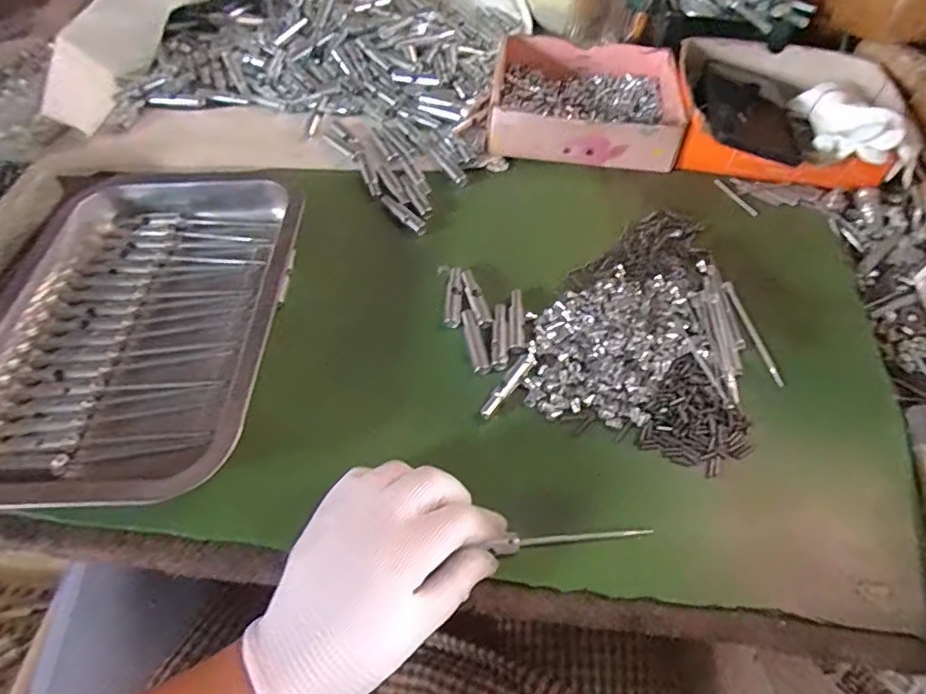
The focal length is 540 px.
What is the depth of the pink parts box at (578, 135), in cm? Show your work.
Edges: (491, 94), (686, 113)
True size ≈ 19.0 cm
Size in pixels = √((686 - 491)² + (113 - 94)²) = 196 px
Depth = focal length · true size / size in pixels = 540 · 19.0 / 196 = 52.3 cm
